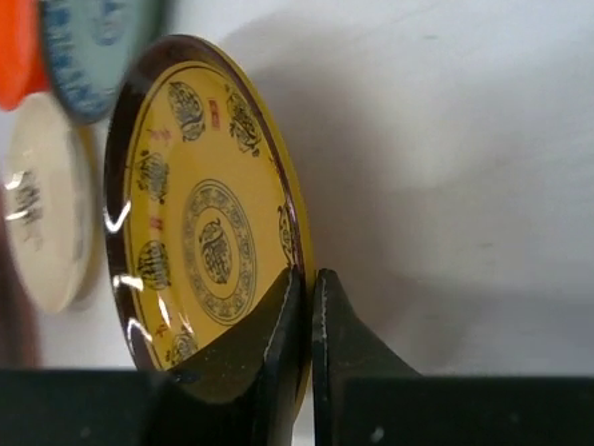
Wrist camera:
Compare the depth of point (174, 124) and point (531, 27). Which is farther?
point (174, 124)
Compare the depth of point (0, 62) and the yellow plate at (206, 210). Which is farther?
point (0, 62)
Compare the depth of point (164, 180) and point (549, 438). Which is farther?
point (164, 180)
Guess how far point (170, 78) is from the lens. [centimetres]
19.7
